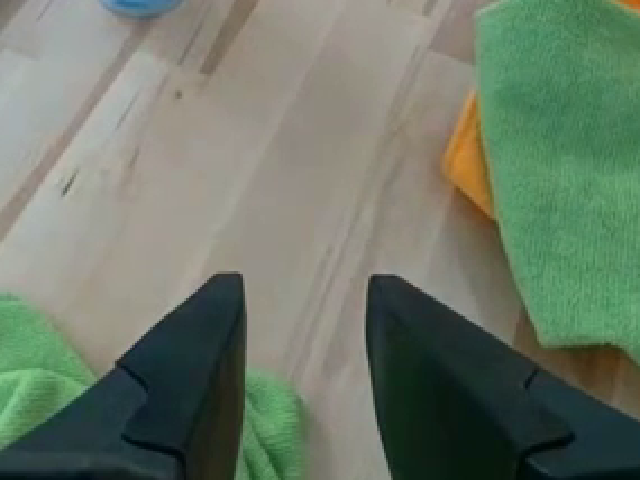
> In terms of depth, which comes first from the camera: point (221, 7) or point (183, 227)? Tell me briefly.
Pretty sure it's point (183, 227).
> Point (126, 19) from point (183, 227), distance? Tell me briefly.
Straight line: 5.2 inches.
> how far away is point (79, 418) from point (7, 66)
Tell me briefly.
Best guess: 13.6 inches.
